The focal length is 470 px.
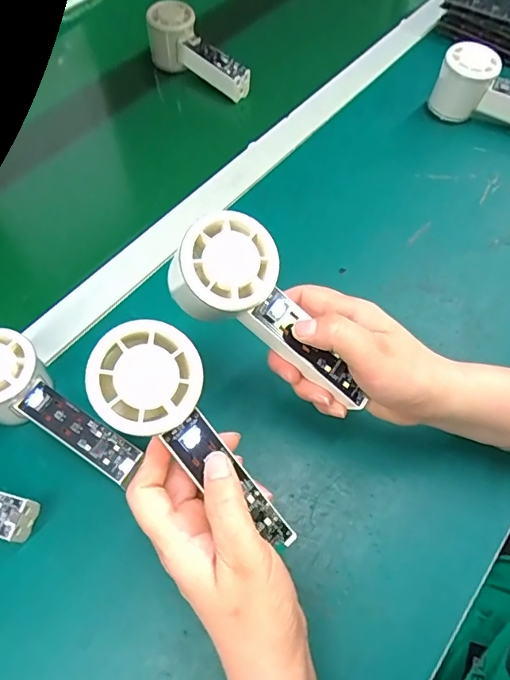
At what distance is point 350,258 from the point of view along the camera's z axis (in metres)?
0.445

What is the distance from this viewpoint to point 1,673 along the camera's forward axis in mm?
285

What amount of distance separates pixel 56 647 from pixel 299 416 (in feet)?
0.729

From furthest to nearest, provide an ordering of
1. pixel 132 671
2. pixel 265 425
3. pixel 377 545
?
pixel 265 425
pixel 377 545
pixel 132 671

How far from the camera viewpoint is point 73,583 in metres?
0.311

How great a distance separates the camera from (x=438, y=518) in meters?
0.334

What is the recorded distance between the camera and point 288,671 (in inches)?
8.97

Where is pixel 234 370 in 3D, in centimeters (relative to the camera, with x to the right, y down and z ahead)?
(-1.8, 2.6, 40.4)

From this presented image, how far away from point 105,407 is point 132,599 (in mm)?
153

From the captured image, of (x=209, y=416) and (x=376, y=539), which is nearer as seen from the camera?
(x=376, y=539)

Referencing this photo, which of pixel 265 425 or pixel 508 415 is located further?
pixel 265 425

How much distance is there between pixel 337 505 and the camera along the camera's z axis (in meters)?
0.337

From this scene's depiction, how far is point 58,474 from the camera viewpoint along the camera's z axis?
1.137 feet

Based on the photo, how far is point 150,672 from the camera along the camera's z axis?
0.947 ft

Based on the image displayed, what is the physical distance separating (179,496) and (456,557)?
0.191 meters

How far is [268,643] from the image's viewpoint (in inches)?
8.86

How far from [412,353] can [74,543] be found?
0.846 ft

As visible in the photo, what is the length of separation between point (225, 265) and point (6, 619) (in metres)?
0.265

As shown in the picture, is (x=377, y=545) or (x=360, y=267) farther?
(x=360, y=267)

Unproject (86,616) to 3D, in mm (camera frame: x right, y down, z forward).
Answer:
(-108, 177, 301)

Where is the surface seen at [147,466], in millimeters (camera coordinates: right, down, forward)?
(-61, 71, 267)

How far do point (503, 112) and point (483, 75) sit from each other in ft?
0.157

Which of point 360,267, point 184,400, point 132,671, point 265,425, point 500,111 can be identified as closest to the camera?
point 184,400
